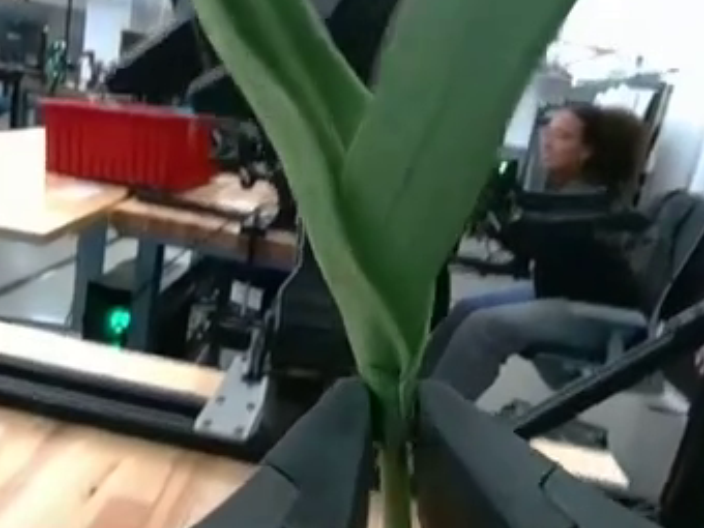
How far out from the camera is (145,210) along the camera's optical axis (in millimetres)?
1639

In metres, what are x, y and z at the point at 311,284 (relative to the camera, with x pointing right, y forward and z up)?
(-0.035, 0.575, -0.018)

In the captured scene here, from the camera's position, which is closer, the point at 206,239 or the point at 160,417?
the point at 160,417

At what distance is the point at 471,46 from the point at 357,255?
0.036 m

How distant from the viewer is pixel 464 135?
105 millimetres

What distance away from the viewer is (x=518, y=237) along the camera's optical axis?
67.47 inches

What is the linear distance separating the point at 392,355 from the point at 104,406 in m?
0.565

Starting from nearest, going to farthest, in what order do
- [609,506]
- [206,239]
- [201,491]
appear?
1. [609,506]
2. [201,491]
3. [206,239]

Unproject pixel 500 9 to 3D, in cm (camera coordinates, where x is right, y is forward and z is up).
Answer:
(2.2, 10.1, 3.7)

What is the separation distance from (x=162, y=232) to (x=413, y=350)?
5.105ft

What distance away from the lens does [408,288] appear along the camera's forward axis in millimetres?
109

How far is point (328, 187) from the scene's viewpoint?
0.107 meters

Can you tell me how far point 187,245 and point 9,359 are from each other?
948 millimetres

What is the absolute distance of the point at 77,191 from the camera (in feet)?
5.562

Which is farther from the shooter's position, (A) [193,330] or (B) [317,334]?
(A) [193,330]

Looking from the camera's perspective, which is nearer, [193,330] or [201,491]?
[201,491]

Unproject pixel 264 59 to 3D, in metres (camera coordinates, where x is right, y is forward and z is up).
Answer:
(-0.014, 0.104, 0.031)

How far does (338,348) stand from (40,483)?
0.258m

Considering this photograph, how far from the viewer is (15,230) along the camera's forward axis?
124.4 centimetres

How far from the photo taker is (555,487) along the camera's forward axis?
69 mm

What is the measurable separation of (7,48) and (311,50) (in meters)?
5.338

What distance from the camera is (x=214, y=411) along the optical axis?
0.624 meters

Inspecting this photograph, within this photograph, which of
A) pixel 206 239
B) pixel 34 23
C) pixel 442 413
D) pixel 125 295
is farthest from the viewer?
pixel 34 23
